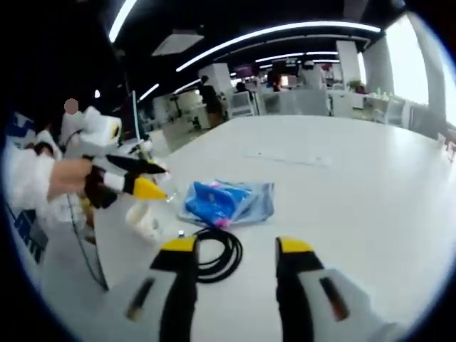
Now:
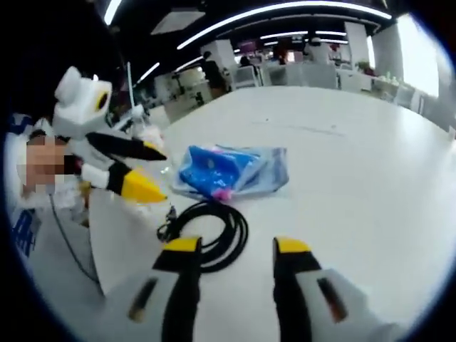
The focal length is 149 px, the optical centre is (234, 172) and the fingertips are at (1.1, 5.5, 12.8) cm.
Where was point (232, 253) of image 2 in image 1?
[229, 268]
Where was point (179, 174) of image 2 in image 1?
[185, 205]
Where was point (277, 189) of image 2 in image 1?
[265, 219]
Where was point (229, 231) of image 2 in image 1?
[227, 252]
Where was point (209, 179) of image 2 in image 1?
[211, 210]
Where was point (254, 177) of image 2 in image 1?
[247, 208]
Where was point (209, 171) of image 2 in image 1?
[210, 203]
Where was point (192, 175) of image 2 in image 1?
[196, 206]
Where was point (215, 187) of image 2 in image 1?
[216, 217]
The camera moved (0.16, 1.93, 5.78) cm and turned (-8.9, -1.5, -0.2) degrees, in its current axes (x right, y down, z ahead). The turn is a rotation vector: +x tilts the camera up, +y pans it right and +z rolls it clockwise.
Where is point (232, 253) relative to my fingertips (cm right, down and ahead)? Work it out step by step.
Same point in image 1: (229, 268)
Lens distortion: too large to triangulate
Depth by eye: about 15.6 cm
Right of the camera: about -0.3 cm
Down from the camera: about 9.4 cm
Offset = (right, down, depth) - fingertips = (-0.3, 9.4, 15.6) - (1.1, 5.5, 12.8) = (-1.4, 3.9, 2.8) cm
If I closed now, would that point be between the fingertips? no
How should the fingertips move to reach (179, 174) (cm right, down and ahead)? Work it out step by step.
Same point in image 1: (185, 205)
Lens distortion: too large to triangulate
Depth by eye: about 27.8 cm
Right of the camera: about -10.7 cm
Down from the camera: about 0.3 cm
Offset = (right, down, depth) - fingertips = (-10.7, 0.3, 27.8) - (1.1, 5.5, 12.8) = (-11.8, -5.2, 15.0) cm
If I closed now, would that point be between the fingertips? no
